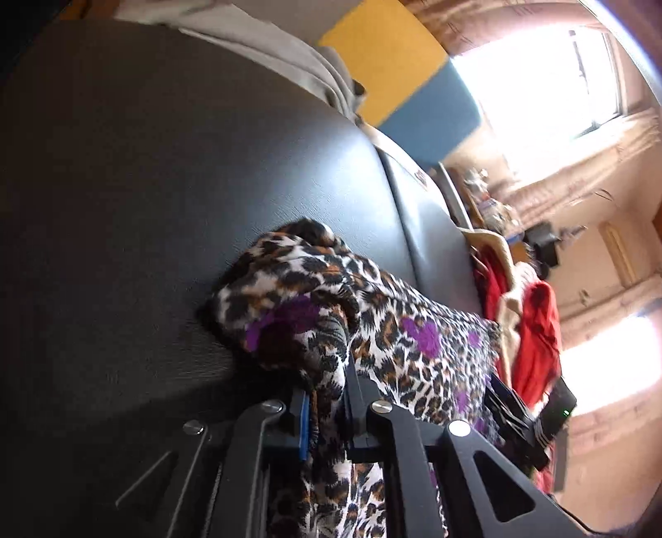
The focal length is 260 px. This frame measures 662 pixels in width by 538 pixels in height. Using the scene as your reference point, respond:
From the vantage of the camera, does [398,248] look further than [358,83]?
No

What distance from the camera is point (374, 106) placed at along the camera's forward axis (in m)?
0.731

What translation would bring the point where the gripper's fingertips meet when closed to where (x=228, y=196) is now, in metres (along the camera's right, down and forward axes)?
(-0.062, -0.091, 0.014)

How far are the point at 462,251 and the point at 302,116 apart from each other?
44.4 centimetres

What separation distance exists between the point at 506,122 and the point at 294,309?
173.0cm

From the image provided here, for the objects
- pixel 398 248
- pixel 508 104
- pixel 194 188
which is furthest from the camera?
pixel 508 104

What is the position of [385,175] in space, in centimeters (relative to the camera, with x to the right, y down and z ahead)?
(8.5, -16.3, 34.6)

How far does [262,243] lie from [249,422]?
88 mm

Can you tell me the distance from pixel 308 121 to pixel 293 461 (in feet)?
1.019

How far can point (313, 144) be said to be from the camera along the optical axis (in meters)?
0.239

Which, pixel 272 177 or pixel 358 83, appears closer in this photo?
pixel 272 177

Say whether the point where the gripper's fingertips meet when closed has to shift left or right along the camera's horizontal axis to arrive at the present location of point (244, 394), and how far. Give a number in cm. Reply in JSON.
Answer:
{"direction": "left", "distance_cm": 4.0}

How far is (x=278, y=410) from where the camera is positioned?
0.241 ft

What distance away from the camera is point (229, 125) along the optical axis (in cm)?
16.6

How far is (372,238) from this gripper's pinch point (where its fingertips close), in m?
0.148

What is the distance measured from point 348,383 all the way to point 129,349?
92mm

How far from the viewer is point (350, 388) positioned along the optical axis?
0.086 meters

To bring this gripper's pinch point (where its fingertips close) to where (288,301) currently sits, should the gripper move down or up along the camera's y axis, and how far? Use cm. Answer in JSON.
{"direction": "up", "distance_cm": 2.8}

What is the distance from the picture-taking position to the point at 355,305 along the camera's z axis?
0.116 metres

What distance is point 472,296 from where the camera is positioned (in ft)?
1.467

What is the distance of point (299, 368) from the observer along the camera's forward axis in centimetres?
9.4

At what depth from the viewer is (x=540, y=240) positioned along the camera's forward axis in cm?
192.1

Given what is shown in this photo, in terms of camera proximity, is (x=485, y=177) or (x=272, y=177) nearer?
(x=272, y=177)

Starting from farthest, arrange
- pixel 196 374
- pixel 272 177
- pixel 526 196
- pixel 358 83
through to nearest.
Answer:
pixel 526 196
pixel 358 83
pixel 272 177
pixel 196 374

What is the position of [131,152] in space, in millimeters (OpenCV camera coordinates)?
(-118, -80, 103)

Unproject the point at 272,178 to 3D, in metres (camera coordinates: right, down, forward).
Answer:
(-0.042, -0.081, 0.178)

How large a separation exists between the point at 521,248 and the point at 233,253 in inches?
103.58
